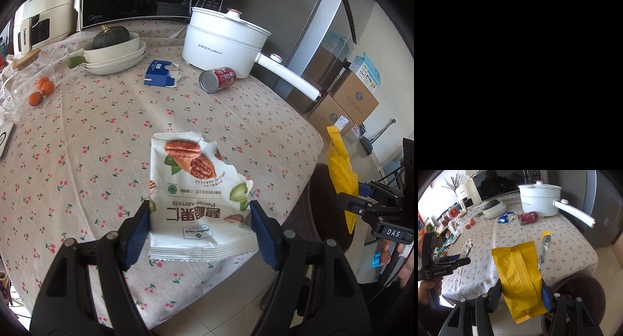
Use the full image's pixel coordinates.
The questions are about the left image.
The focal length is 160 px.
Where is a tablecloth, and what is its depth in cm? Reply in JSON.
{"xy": [91, 144], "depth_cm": 19.7}
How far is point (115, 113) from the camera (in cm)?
24.0
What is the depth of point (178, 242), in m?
0.09
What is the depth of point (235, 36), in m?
0.28
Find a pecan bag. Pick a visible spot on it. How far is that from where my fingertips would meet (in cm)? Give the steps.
Where the fingertips would meet: at (199, 204), depth ≈ 13.1 cm
Pecan bag: at (196, 191), depth ≈ 10.9 cm
Forward = object depth − fingertip depth = 10.9 − 13.1 = -2.2 cm
Right of the fingertips ≈ -0.2 cm
Down from the fingertips ≈ -1.5 cm
Straight-line distance = √(forward² + right² + down²) = √((-2.2)² + (-0.2)² + (-1.5)²) = 2.7 cm
